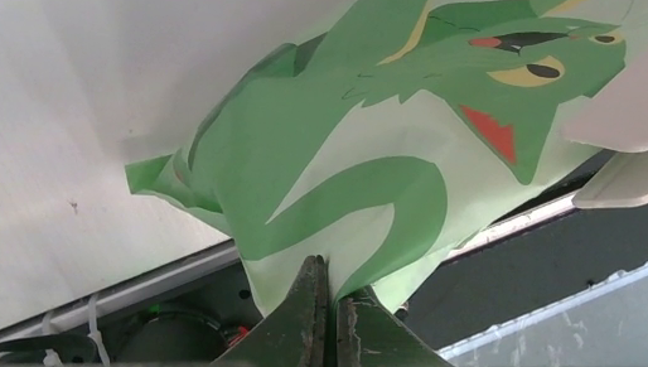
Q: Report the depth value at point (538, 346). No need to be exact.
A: 35 centimeters.
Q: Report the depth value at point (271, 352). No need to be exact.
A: 8 centimeters.
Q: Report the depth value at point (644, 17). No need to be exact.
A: 15 centimeters.
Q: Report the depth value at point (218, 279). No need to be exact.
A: 30 centimeters.
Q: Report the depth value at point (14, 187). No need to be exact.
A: 28 centimeters.
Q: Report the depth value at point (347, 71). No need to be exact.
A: 19 centimeters.
